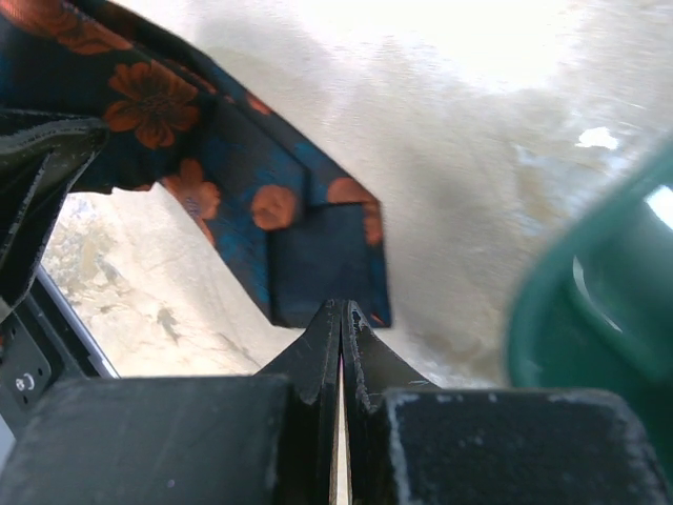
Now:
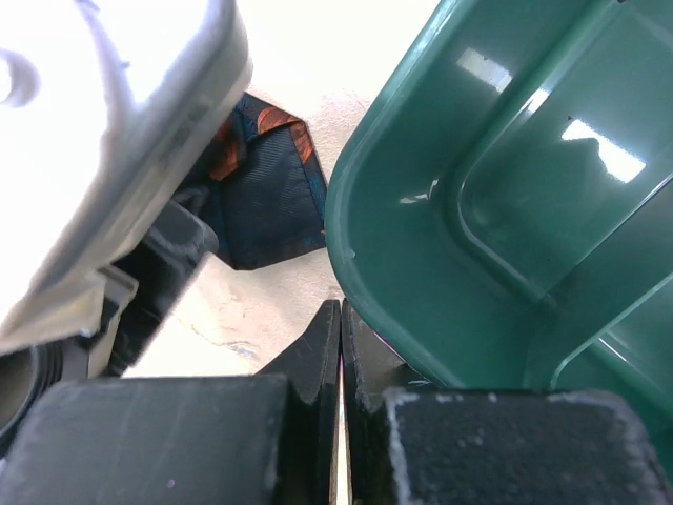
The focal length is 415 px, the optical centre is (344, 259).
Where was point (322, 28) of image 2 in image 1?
[432, 58]
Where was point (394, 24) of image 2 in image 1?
[520, 63]
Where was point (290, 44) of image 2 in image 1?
[393, 70]
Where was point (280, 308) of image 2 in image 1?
hidden
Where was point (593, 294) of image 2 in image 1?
out of view
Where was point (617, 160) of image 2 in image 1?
out of view
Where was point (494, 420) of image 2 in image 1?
on the gripper
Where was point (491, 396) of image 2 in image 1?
on the gripper
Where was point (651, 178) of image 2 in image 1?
out of view
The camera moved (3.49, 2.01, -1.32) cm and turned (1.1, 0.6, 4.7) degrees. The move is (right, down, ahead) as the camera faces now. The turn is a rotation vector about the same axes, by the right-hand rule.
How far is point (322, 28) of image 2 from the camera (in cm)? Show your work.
Match in image 1: (432, 58)
Lens distortion: small
Without the rotation = (432, 58) rotated by (-1.1, -0.6, -4.7) degrees = (410, 62)
Shift in x = 410 - 322 = 88 px
Pixels from centre = 410 - 344 = 66 px
Depth = (focal length * move right - pixels from centre * move ahead) / shift = (415 * 3.49 - 66 * (-1.32)) / 88 = (1448.35 - (-87.12)) / 88 = 1535.47 / 88 = 17.4 cm
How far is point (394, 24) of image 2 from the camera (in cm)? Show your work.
Match in image 1: (520, 63)
Lens distortion: small
Without the rotation = (520, 63) rotated by (-1.1, -0.6, -4.7) degrees = (497, 60)
Shift in x = 497 - 394 = 103 px
Pixels from centre = 497 - 344 = 153 px
Depth = (focal length * move right - pixels from centre * move ahead) / shift = (415 * 3.49 - 153 * (-1.32)) / 103 = (1448.35 - (-201.96)) / 103 = 1650.31 / 103 = 16.0 cm
